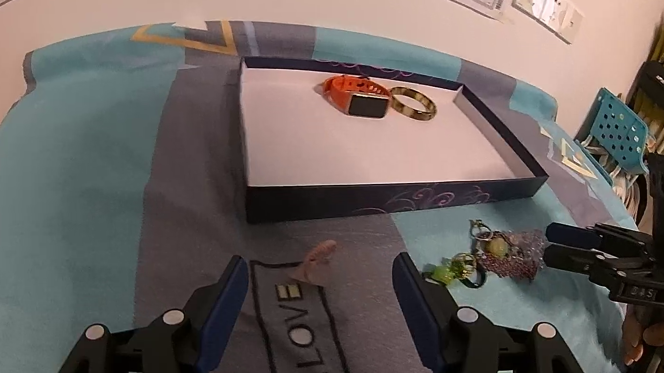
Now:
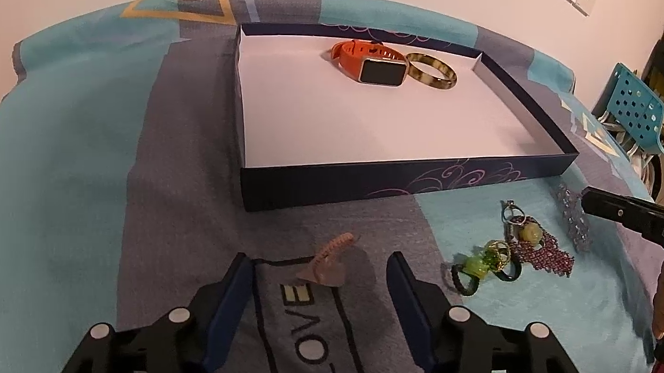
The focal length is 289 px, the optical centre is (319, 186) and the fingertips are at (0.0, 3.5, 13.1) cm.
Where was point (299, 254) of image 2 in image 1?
[292, 259]
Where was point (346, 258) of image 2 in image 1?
[330, 263]
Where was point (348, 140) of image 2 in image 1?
[335, 165]
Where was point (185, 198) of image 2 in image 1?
[196, 212]
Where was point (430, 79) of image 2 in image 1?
[411, 112]
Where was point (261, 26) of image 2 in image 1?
[261, 60]
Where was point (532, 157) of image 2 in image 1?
[503, 181]
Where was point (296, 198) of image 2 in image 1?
[290, 214]
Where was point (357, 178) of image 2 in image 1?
[342, 198]
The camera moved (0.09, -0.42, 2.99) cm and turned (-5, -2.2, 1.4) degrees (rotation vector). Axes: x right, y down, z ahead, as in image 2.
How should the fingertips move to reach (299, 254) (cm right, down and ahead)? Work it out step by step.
Match in image 1: (292, 259)
Lens distortion: small
Corrected for the turn = (292, 259) rotated by (5, 2.2, -1.4) degrees = (305, 233)
Parallax in y = 233 − 254 = -21 px
Pixels from centre = 233 − 186 = 47 px
Depth = (focal length × move down − pixels from centre × move ahead) / parallax = (289 × (-0.42) − 47 × 2.99) / (-21) = (-121.38 − 140.53) / (-21) = -261.91 / (-21) = 12.5 cm
Right of the camera = (x − centre x) × depth / focal length = (299 − 319) × 12.5 / 289 = -0.9 cm
Down from the camera = (y − centre y) × depth / focal length = (254 − 186) × 12.5 / 289 = 2.9 cm
From the fingertips = (right, down, depth) − fingertips = (-0.9, 2.9, 12.5) − (0.0, 3.5, 13.1) = (-0.9, -0.6, -0.6) cm
Would the fingertips close on that exact spot? yes
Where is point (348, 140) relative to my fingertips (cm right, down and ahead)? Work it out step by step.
Match in image 1: (335, 165)
Lens distortion: small
Corrected for the turn = (335, 165) rotated by (5, 2.2, -1.4) degrees = (346, 139)
Parallax in x = 346 − 348 = -2 px, too small to triangulate
Estimated depth ≈ 18.7 cm
Right of the camera = (x − centre x) × depth / focal length = (348 − 319) × 18.7 / 289 = 1.9 cm
Down from the camera = (y − centre y) × depth / focal length = (140 − 186) × 18.7 / 289 = -3.0 cm
From the fingertips = (right, down, depth) − fingertips = (1.9, -3.0, 18.7) − (0.0, 3.5, 13.1) = (1.9, -6.5, 5.6) cm
Would the fingertips close on that exact spot? no
